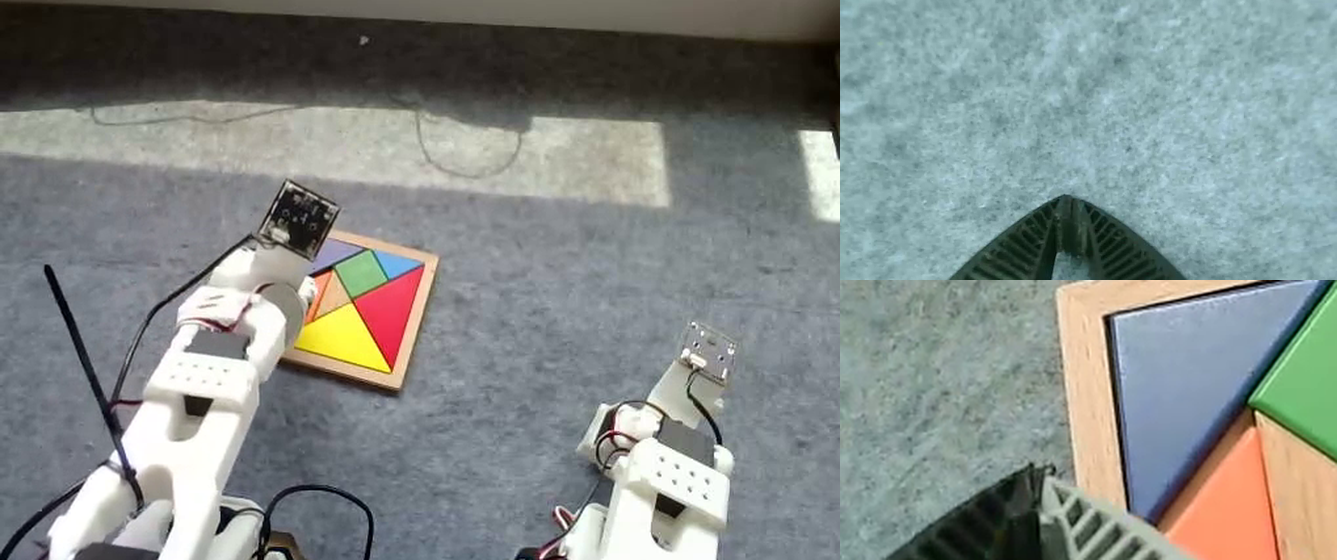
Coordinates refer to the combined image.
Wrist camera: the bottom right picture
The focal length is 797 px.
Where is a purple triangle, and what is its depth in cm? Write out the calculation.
Pixel: (1189, 364)
Edges: (1117, 314), (1245, 402)
Apparent size = sqrt((1245 - 1117)^2 + (402 - 314)^2) = 155 px
Physical size ≈ 3.4 cm
Distance from the camera = focal length * physical size / apparent size = 797 * 3.4 / 155 = 17.5 cm
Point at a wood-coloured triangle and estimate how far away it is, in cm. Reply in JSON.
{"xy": [1329, 518], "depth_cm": 14.9}
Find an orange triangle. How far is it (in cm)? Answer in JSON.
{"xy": [1229, 534], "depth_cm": 15.3}
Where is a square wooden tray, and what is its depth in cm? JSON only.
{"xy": [1088, 390], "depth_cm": 17.1}
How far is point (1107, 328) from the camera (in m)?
0.175
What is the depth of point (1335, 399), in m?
0.155
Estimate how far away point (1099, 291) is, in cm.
17.8
